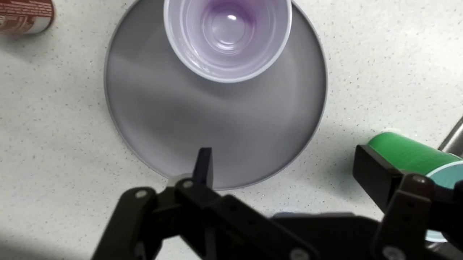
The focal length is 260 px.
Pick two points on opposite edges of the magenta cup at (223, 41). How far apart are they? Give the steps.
True span: about 8.7 cm
Opposite edges: (169, 41), (287, 41)
Apparent span = 287 - 169 = 118 px
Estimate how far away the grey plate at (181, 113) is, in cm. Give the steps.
True span: about 26.8 cm
Opposite edges: (106, 92), (325, 98)
Apparent span = sqrt((325 - 106)^2 + (98 - 92)^2) = 219 px
Depth = focal length * true span / apparent span = 260 * 26.8 / 219 = 31.8 cm
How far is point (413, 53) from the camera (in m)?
0.320
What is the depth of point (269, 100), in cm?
33.3
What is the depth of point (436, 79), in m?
0.331
